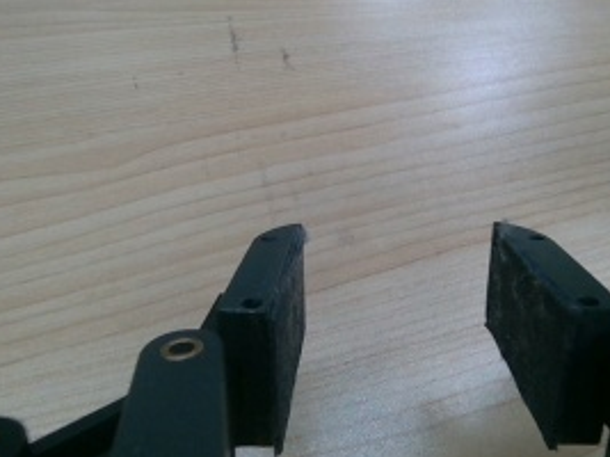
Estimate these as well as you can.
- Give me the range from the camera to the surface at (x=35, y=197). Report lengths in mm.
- 176 millimetres
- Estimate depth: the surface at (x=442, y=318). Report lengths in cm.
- 14.2 centimetres
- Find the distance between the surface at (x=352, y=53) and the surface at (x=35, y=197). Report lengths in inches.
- 5.5 inches
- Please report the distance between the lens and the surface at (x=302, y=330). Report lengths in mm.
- 104 millimetres
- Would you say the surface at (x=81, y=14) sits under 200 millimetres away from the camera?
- no
